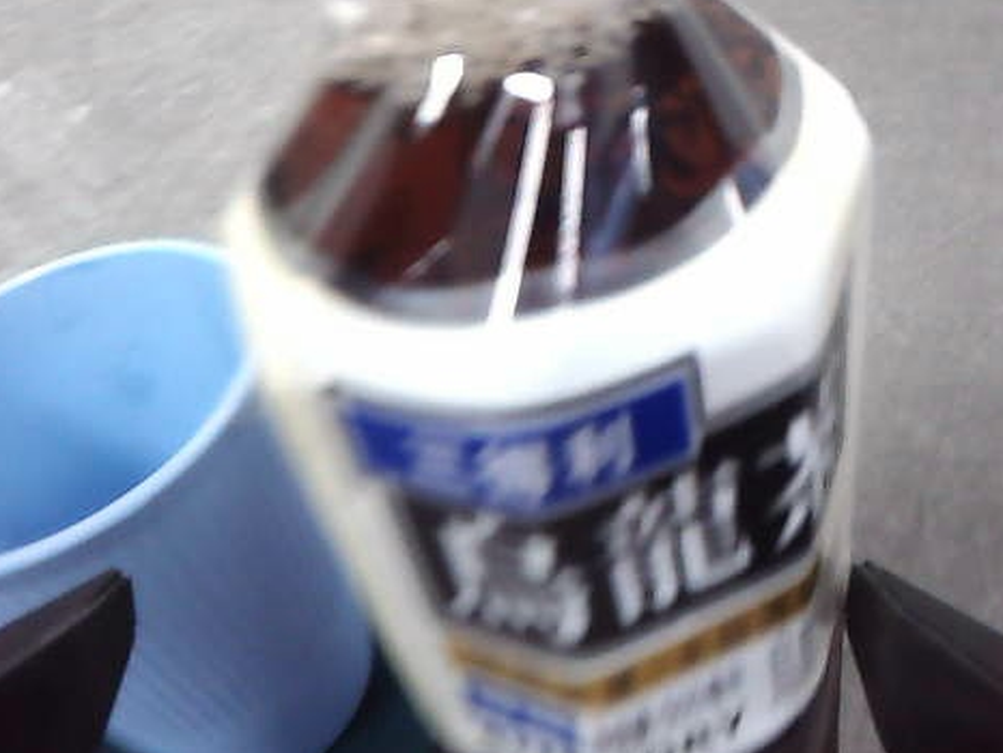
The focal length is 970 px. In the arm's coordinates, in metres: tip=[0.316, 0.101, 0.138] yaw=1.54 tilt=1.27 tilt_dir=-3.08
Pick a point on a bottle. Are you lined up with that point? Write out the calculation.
Bottle: at (549, 229)
Where the gripper would land if it went straight down: (496, 597)
Gap right in the picture: about 0.018 m
Gap up in the picture: about -0.001 m
Picture right, in the arm's axes = (cos(yaw), sin(yaw)) = (cos(1.54), sin(1.54)) = (0.031, 1.000)
Picture up, in the arm's axes = (-sin(yaw), cos(yaw)) = (-1.000, 0.031)
Move = gap right * picture right + gap up * picture up = 0.018 * (0.031, 1.000) + (-0.001) * (-1.000, 0.031) = (0.002, 0.018) m
Target = tip + move = (0.316, 0.101) + (0.002, 0.018) = (0.318, 0.119) m
Distance to move = sqrt(0.002^2 + 0.018^2) = 0.018 m
Lined up (within 0.02 m)? 0.018 < 0.02, so yes
